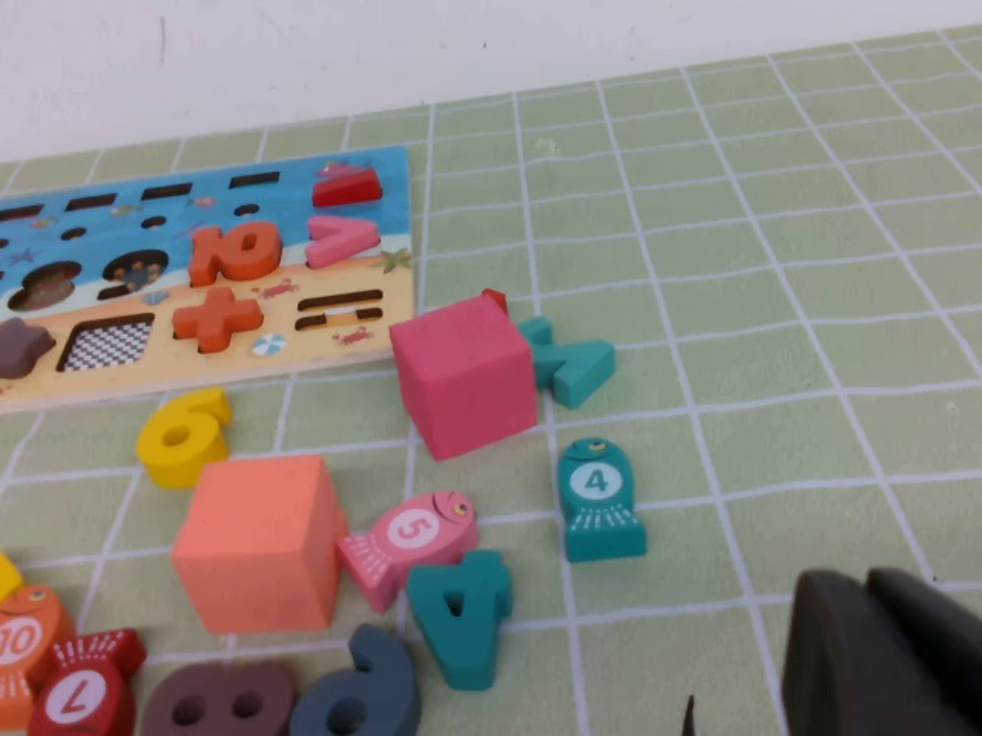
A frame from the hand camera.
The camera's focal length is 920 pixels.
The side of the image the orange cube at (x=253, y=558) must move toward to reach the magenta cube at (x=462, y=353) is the right.
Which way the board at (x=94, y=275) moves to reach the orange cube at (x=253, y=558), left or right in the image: right.
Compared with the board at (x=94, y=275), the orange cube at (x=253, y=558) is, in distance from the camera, closer.
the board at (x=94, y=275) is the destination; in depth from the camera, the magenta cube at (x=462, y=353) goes farther
